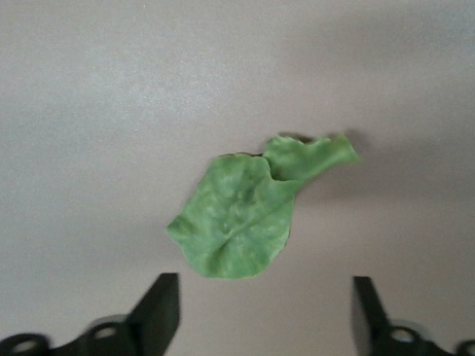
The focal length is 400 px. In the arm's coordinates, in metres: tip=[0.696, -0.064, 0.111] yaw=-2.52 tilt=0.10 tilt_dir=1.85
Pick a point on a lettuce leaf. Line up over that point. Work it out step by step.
Lettuce leaf: pixel (250, 216)
Spot straight below the gripper: (281, 214)
Offset right in the image ≈ -0.021 m
Offset up in the image ≈ -0.001 m
Image right, in the arm's axes = (cos(yaw), sin(yaw)) = (cos(-2.52), sin(-2.52)) = (-0.813, -0.582)
Image up, in the arm's axes = (-sin(yaw), cos(yaw)) = (0.582, -0.813)
Move = offset right × image right + offset up × image up = -0.021 × (-0.813, -0.582) + (-0.001) × (0.582, -0.813) = (0.016, 0.013) m
Target = tip + move = (0.696, -0.064) + (0.016, 0.013) = (0.712, -0.051) m
Length of the move = √(0.016² + 0.013²) = 0.021 m
Lined up before the move (within 0.02 m)? 0.021 ≥ 0.02, so no
